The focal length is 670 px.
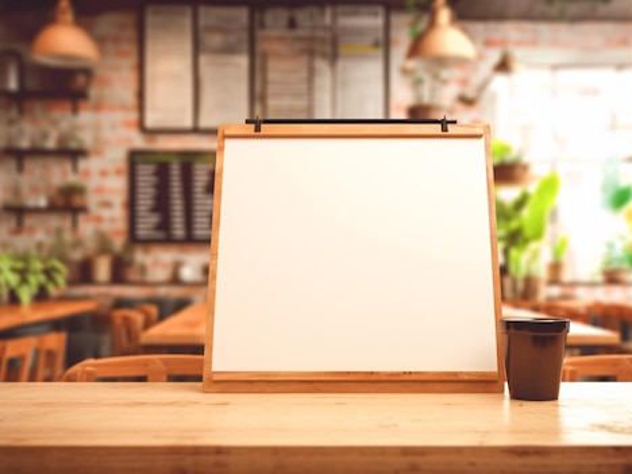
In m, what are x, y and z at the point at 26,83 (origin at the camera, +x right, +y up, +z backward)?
(-2.73, 1.45, -6.30)

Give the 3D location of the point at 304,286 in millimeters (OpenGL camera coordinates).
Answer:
(-19, -81, -1089)

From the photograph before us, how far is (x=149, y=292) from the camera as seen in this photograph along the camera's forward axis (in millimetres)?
6301

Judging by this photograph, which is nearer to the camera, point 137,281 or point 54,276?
point 54,276

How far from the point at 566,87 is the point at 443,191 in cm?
663

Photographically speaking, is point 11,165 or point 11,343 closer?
point 11,343

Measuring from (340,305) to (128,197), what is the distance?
5669mm

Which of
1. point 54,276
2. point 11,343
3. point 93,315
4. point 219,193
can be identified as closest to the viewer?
point 219,193

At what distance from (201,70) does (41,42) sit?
2.00 metres

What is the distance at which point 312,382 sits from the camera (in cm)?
103

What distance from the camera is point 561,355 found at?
0.99m

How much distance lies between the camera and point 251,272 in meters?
1.10

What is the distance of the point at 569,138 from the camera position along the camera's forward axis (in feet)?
23.2

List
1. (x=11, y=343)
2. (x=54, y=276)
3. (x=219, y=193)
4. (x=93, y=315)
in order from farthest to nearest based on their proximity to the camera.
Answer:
1. (x=93, y=315)
2. (x=54, y=276)
3. (x=11, y=343)
4. (x=219, y=193)

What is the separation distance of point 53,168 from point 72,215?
488mm

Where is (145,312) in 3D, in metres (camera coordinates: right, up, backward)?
(-1.21, -0.54, -4.76)

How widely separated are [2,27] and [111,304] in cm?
284

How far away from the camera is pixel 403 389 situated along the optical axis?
103 cm

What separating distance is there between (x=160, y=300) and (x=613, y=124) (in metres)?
5.00

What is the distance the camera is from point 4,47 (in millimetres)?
6373

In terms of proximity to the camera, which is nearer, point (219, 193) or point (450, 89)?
point (219, 193)

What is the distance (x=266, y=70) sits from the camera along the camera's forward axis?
21.1 feet

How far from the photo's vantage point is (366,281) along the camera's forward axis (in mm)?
1088
